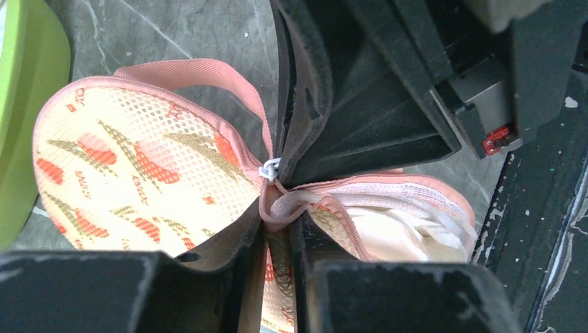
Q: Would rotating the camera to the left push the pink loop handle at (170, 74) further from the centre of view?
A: no
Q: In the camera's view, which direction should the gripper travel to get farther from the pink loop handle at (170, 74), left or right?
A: right
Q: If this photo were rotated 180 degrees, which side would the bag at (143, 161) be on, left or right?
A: right
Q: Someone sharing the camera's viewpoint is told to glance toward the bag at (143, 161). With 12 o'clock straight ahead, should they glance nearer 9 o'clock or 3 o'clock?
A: 9 o'clock
